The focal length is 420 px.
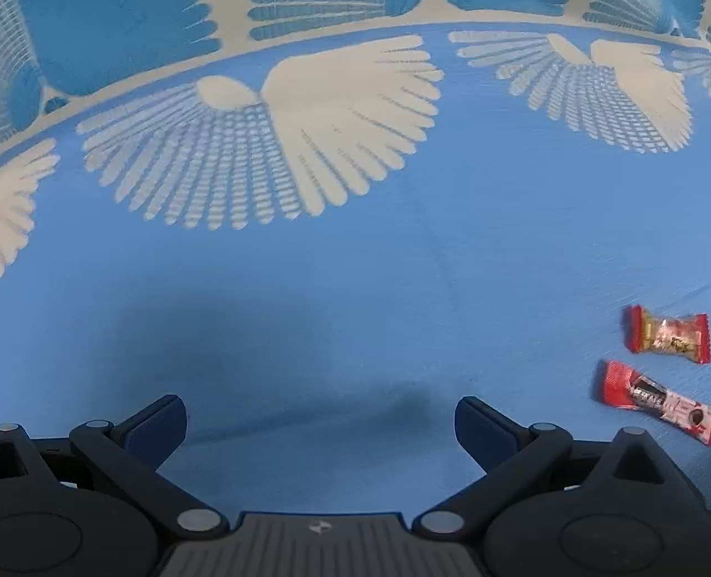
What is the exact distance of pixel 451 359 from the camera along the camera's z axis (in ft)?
0.606

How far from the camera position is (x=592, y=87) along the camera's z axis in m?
0.264

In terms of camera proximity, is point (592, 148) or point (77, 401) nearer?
point (77, 401)

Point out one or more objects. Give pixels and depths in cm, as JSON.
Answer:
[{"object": "blue cloth", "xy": [332, 289], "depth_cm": 20.0}, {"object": "long bar", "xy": [657, 399], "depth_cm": 16.6}, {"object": "gold snack", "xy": [666, 336], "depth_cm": 17.9}]

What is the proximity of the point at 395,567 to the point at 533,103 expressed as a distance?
293 millimetres

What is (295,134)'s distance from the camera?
0.784ft

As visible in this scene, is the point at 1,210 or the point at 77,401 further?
the point at 1,210

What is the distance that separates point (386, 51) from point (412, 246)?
0.520ft

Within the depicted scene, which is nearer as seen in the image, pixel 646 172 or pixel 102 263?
pixel 102 263

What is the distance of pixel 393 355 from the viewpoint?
0.610 ft

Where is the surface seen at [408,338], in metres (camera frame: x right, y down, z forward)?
(0.024, 0.023, 0.189)

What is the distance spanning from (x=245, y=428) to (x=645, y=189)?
0.285m

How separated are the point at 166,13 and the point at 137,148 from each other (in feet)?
0.317

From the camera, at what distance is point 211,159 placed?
233 mm

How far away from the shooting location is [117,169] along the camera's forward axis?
0.759 ft

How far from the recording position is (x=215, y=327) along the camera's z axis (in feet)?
0.629

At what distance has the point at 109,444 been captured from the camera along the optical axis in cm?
7.6

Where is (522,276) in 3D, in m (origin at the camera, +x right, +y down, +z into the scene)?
(0.086, -0.006, 0.201)
